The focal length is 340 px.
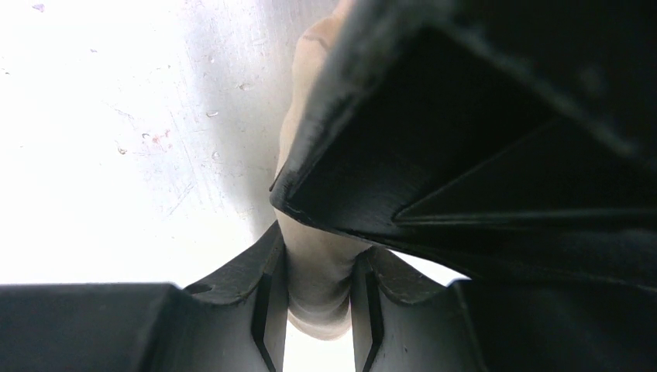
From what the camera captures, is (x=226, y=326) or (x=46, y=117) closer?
(x=226, y=326)

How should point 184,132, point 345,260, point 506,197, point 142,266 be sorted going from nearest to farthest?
point 506,197 < point 345,260 < point 184,132 < point 142,266

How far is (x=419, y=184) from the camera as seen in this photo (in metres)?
0.05

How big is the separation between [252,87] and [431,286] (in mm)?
98

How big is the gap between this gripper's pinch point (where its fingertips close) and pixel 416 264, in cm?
7.6

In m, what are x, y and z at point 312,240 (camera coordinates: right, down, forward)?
(-0.004, 0.017, 0.104)

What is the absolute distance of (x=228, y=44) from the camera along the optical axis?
0.12 m

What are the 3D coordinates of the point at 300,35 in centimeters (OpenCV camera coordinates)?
(-1.0, -5.7, 12.7)

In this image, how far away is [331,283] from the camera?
0.367 feet

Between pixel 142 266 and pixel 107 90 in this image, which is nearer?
pixel 107 90

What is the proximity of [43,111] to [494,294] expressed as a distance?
0.15 metres

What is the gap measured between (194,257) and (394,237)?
0.389ft

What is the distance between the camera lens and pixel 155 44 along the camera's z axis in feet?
0.39

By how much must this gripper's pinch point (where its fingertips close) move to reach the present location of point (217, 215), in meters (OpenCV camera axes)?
(-0.046, -0.005, 0.002)

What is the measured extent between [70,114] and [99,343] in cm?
12.2

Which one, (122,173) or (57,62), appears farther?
(122,173)

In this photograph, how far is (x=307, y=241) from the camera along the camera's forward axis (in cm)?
10.4

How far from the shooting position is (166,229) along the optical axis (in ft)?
0.49

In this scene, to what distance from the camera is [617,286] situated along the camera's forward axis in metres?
0.03

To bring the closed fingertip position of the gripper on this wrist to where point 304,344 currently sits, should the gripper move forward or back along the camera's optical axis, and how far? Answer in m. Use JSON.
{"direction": "forward", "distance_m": 0.052}

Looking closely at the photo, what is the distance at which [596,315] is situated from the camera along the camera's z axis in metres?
0.03

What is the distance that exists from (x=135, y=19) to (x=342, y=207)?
10.1 centimetres

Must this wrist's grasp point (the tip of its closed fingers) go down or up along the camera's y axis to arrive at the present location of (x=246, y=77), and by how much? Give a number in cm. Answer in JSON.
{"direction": "up", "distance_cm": 6.0}

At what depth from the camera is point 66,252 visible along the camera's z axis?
5.58 inches

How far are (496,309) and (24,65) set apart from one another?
0.15 metres

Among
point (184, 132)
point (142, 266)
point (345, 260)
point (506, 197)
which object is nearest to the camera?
point (506, 197)

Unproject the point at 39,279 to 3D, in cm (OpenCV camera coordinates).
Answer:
(-12.4, 4.1, 14.4)
